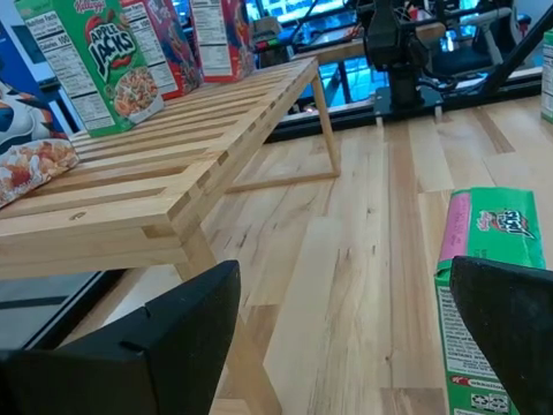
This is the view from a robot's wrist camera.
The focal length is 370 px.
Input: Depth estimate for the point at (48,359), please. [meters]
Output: It's 0.044 meters away.
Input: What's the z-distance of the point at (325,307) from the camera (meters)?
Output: The point at (325,307) sits about 0.331 meters away.
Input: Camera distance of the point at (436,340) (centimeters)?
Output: Around 26.5 centimeters.
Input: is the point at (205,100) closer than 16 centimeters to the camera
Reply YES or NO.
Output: NO
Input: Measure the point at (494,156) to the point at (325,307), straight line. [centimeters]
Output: 33.3 centimeters
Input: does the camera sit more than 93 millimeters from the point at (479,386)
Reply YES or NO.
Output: YES
